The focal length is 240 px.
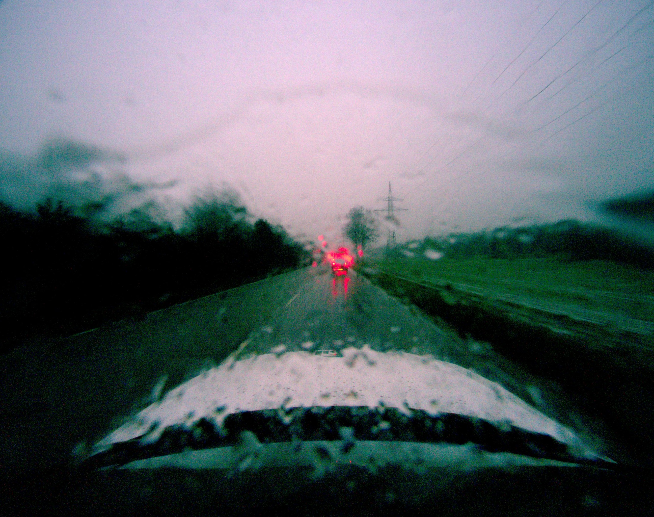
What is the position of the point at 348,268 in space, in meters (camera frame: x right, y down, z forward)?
(1.57, 1.05, 23.07)

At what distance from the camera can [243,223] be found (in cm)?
2787

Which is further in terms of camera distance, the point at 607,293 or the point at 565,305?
the point at 607,293

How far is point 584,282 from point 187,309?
3571 cm

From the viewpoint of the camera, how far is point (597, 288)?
2119 centimetres

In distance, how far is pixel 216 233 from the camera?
935 inches

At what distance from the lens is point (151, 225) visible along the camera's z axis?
57.6 ft

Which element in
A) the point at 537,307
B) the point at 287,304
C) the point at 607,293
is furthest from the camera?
the point at 607,293

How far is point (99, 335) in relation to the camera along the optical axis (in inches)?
204

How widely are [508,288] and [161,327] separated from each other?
86.2 ft

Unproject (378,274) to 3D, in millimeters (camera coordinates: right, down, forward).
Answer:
(3882, 1442, 20363)

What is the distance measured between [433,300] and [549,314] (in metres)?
7.75

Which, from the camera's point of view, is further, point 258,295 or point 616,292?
point 616,292

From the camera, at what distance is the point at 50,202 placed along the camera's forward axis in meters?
9.34

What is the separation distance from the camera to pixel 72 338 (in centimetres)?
506

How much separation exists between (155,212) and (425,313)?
20.3 meters

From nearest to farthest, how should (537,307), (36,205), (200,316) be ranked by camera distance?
(200,316)
(36,205)
(537,307)

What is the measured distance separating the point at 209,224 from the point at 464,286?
26.5 m

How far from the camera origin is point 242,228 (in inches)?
1090

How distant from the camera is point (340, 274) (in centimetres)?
2304

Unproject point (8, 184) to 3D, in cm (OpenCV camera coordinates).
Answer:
(-1072, -239, 811)

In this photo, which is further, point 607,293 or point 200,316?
point 607,293

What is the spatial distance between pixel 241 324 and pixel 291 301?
302 centimetres
